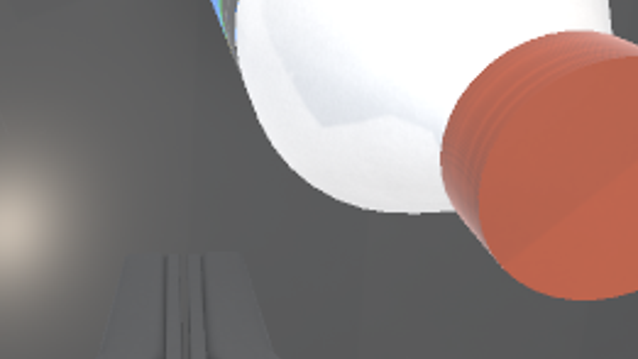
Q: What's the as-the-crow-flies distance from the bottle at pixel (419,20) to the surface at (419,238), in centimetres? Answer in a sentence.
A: The actual distance between the bottle at pixel (419,20) and the surface at (419,238) is close to 23.5 centimetres.
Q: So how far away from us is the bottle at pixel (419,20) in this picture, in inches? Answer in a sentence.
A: The camera is separated from the bottle at pixel (419,20) by 4.8 inches.
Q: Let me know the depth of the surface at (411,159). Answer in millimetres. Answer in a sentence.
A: The estimated depth of the surface at (411,159) from the camera is 124 millimetres.
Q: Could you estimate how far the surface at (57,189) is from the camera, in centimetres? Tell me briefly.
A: The surface at (57,189) is at a depth of 31.1 centimetres.
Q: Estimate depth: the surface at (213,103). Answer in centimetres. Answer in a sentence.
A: The range from the camera to the surface at (213,103) is 31.0 centimetres.
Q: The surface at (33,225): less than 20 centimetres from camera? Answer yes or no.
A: no
